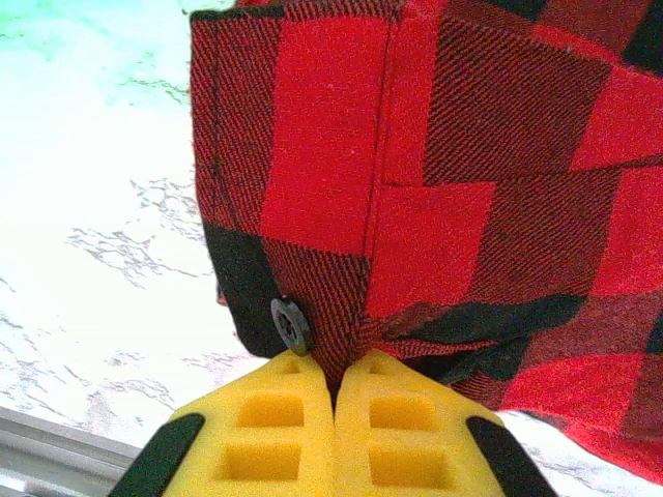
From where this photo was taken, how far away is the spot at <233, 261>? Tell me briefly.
Its depth is about 3.9 inches.
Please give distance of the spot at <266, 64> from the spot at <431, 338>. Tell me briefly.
I'd say 2.9 inches.
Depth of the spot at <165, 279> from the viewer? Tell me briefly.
Maybe 8.8 inches.
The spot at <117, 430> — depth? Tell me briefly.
I'd estimate 9.2 inches.
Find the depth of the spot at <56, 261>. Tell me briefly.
About 9.4 inches from the camera.
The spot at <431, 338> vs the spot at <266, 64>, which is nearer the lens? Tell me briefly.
The spot at <266, 64> sits closer.
